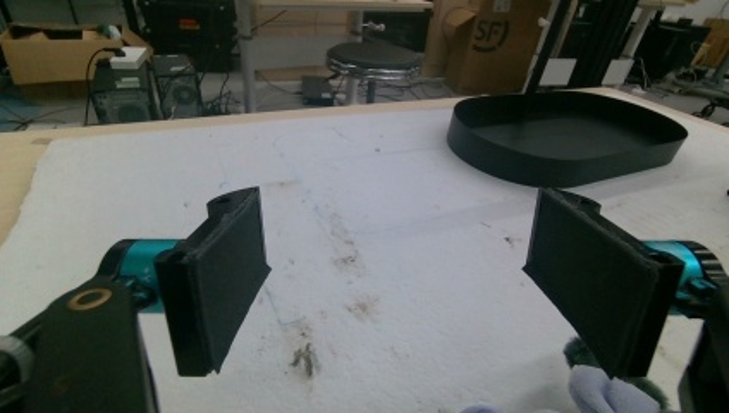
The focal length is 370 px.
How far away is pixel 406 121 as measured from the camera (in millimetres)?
437

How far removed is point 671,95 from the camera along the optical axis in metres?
3.201

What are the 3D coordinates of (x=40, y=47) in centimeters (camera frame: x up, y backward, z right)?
(76.4, -178.0, -155.7)

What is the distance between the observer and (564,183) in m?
0.335

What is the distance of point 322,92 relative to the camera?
225.3cm

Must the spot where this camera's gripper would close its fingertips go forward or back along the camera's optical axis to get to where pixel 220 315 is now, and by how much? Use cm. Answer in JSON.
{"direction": "back", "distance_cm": 3.7}

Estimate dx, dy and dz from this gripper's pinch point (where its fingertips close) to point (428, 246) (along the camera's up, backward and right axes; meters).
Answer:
(-0.020, -0.140, 0.034)

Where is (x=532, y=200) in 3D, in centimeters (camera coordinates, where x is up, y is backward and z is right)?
(0.5, -31.6, 14.2)

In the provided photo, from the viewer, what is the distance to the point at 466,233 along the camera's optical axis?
0.885ft

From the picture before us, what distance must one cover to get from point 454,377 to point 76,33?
97.19 inches

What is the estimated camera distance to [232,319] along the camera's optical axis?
0.082 meters

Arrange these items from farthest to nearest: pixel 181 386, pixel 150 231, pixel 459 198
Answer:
pixel 459 198, pixel 150 231, pixel 181 386

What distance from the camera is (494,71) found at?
8.570 feet

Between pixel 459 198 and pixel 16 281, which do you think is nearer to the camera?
pixel 16 281

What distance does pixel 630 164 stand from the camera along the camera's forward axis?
0.365 metres

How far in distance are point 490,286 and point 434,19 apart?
2.833 metres

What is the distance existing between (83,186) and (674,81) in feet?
14.883

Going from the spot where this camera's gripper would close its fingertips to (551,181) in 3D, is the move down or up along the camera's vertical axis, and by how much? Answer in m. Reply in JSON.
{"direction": "up", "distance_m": 0.030}

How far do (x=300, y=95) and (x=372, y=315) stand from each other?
225.8cm

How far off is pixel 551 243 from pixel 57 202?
0.305 meters

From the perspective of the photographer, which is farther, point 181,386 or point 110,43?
point 110,43

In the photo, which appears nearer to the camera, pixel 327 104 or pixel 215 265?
pixel 215 265

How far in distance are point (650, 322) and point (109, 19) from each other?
9.954 feet

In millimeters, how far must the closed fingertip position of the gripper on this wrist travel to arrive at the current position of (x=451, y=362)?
103

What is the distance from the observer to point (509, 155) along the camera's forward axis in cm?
32.8

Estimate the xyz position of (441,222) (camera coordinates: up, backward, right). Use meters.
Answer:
(-0.012, -0.278, 0.057)

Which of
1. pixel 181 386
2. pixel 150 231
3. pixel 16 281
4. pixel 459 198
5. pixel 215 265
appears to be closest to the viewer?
pixel 215 265
